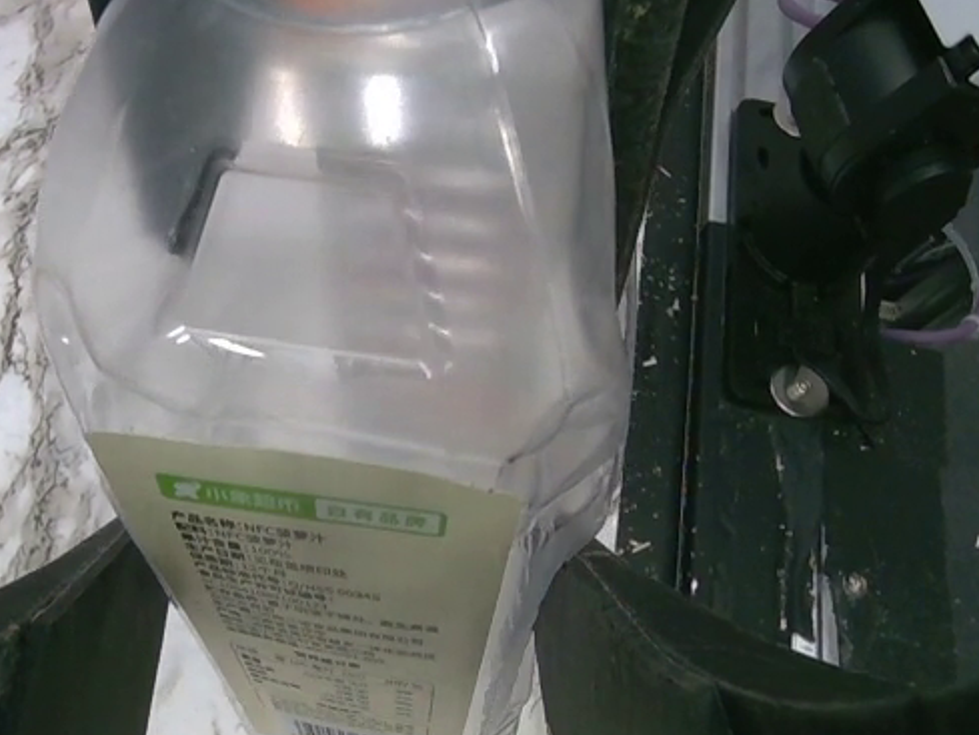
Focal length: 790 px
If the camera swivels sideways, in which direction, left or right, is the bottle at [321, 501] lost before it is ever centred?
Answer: right
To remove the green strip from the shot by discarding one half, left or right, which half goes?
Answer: left
